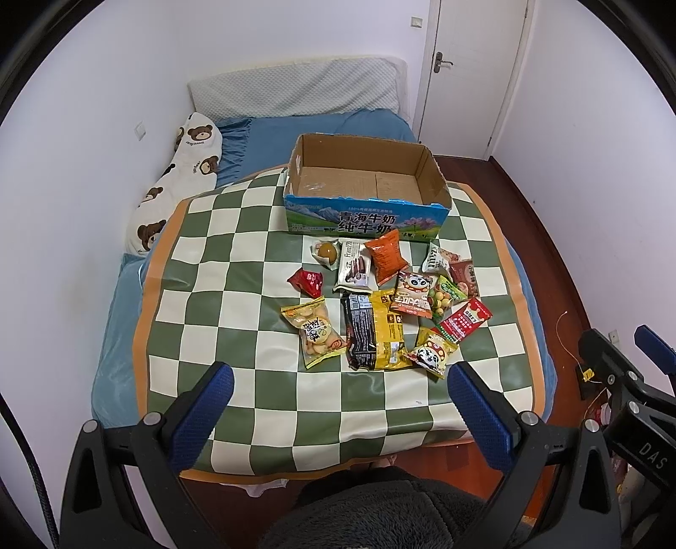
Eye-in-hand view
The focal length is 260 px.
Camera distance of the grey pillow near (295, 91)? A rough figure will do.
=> Around 1351 mm
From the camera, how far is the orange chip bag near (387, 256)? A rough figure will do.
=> Around 467 mm
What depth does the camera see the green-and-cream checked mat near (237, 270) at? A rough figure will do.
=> Around 463 mm
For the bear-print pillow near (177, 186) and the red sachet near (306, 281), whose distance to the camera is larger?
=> The bear-print pillow
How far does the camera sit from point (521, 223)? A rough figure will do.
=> Around 1607 mm
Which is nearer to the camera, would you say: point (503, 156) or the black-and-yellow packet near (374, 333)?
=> The black-and-yellow packet near (374, 333)
